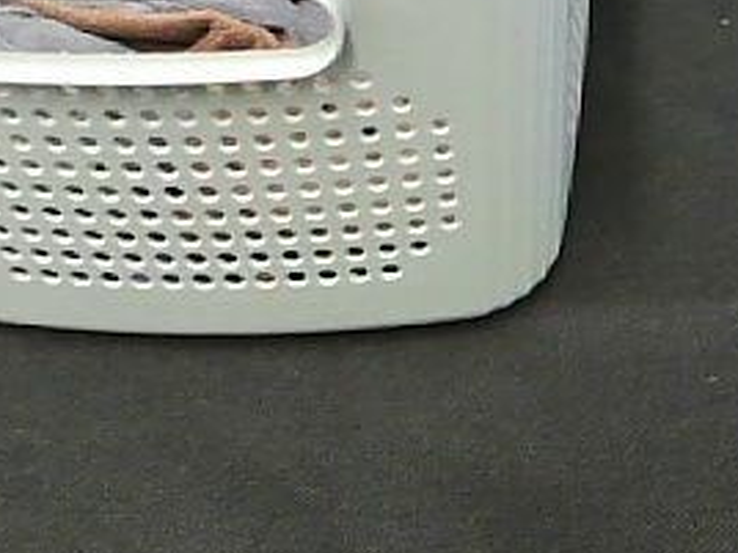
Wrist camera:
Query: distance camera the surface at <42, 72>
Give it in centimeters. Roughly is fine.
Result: approximately 38 cm
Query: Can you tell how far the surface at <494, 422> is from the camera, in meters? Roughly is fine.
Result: approximately 0.44 m
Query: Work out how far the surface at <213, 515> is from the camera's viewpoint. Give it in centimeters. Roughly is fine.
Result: approximately 43 cm
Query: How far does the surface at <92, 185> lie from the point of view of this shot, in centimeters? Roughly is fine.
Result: approximately 42 cm
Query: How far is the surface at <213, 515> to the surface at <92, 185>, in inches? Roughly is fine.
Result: approximately 4 in
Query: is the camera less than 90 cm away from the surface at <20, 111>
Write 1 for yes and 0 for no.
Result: 1
